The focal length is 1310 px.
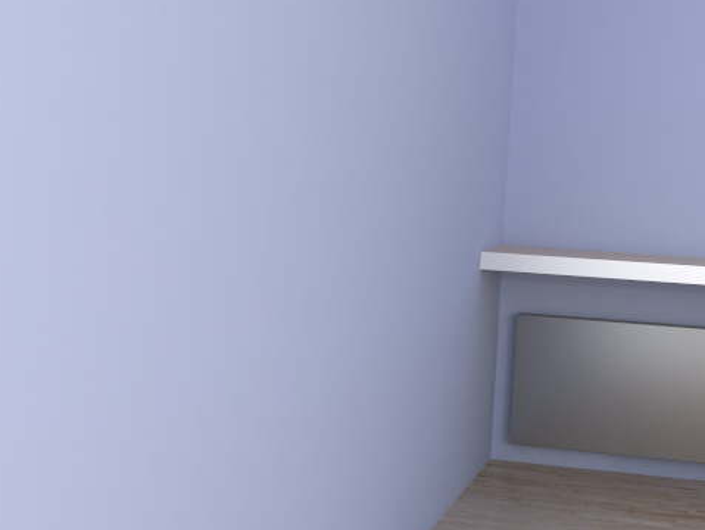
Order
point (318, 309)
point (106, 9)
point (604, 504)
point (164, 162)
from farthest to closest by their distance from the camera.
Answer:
point (604, 504) > point (318, 309) > point (164, 162) > point (106, 9)

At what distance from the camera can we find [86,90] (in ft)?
5.70

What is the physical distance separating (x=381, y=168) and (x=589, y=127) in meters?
1.89

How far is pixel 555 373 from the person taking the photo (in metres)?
4.90

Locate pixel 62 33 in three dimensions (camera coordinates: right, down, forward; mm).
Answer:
(-363, -290, 1669)

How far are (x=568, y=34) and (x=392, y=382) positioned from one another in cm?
198

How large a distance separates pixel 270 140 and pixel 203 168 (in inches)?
12.3

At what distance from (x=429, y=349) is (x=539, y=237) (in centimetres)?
126

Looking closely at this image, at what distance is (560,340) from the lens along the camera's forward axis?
4.88 meters

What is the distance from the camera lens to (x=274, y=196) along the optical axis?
8.10 ft

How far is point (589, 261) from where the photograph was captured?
4457 mm

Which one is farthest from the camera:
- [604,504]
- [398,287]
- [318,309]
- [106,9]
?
[604,504]

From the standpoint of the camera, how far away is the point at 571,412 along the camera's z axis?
4891mm

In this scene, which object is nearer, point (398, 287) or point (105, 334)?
point (105, 334)

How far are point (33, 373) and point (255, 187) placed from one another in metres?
0.80

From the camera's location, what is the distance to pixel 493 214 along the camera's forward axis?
475 centimetres

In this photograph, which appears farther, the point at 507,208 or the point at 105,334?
the point at 507,208

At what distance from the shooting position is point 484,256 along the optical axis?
15.0 ft

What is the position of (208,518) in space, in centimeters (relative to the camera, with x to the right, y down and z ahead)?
(-25, 44, 225)

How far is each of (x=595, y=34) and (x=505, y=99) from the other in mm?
418

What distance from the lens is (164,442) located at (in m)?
2.05

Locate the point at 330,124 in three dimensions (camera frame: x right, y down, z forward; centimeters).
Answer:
(-5, -30, 277)

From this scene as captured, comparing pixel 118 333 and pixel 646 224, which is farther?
pixel 646 224
